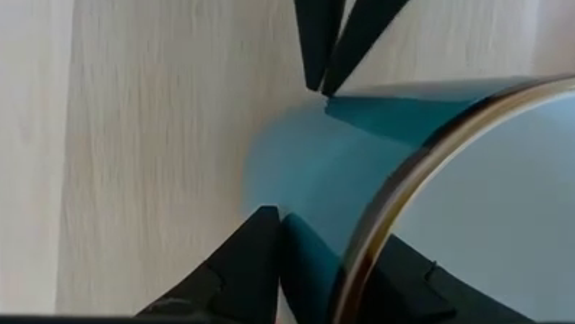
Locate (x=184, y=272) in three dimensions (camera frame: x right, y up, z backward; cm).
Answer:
(-4.5, -4.8, -20.3)

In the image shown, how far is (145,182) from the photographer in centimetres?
19.3

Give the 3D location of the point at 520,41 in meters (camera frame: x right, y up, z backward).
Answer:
(0.190, 0.099, -0.387)

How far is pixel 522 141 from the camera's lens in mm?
119

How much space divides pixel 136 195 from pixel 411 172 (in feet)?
0.465

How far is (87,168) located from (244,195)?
0.065 meters

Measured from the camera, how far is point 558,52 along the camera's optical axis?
39.8cm

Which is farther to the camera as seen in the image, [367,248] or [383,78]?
[383,78]

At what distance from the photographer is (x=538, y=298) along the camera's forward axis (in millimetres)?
135

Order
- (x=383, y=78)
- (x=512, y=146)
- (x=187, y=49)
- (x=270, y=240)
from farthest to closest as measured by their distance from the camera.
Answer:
(x=383, y=78) → (x=187, y=49) → (x=512, y=146) → (x=270, y=240)

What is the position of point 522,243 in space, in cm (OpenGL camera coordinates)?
(6.4, -2.2, -13.2)

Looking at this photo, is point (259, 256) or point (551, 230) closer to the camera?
point (259, 256)

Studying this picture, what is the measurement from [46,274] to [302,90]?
242 mm

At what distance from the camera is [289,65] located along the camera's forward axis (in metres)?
0.199

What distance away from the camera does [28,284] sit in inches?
12.66

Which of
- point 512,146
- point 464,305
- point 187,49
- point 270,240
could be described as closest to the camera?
point 464,305

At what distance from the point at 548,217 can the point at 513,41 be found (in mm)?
302

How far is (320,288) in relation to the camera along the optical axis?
3.30 inches

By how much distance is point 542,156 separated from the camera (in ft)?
0.394

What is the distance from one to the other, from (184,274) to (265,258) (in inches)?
5.40

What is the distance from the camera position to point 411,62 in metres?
0.365

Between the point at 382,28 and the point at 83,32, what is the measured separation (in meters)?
0.117

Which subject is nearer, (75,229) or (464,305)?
(464,305)
